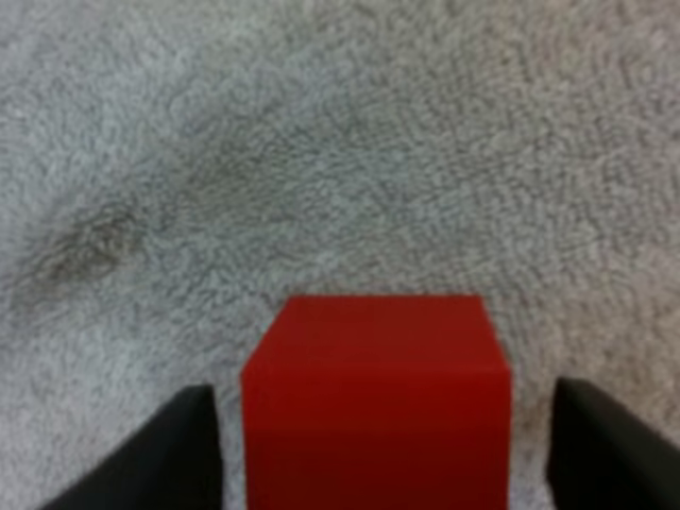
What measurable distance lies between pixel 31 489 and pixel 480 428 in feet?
0.351

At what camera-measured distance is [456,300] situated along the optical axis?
0.413ft

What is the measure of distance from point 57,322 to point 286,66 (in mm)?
70

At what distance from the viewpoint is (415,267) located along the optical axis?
130 mm

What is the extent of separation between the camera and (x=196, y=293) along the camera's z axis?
133 mm

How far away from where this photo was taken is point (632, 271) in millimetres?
129

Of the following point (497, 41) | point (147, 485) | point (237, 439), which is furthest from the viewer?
point (237, 439)

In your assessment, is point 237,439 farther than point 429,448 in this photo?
Yes

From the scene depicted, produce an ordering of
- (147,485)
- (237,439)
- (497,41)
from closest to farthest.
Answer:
(147,485) → (497,41) → (237,439)

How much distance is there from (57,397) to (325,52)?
9.1 cm

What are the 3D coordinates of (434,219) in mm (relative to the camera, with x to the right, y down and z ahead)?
(17, -9, 127)

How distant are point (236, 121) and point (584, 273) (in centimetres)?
7.4

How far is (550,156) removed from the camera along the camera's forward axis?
0.124 meters

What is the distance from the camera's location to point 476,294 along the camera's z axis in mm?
129

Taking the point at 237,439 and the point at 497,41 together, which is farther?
the point at 237,439

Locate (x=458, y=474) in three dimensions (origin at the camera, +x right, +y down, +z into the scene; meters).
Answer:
(0.016, 0.030, 0.094)

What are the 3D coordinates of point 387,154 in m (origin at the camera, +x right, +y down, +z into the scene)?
(0.008, -0.021, 0.124)

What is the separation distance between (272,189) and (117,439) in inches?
2.56

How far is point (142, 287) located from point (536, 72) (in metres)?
0.087

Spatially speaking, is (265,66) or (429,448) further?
(265,66)

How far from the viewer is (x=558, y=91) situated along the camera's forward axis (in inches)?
4.75

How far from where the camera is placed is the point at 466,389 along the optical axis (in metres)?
0.091

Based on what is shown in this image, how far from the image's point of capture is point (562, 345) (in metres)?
0.133
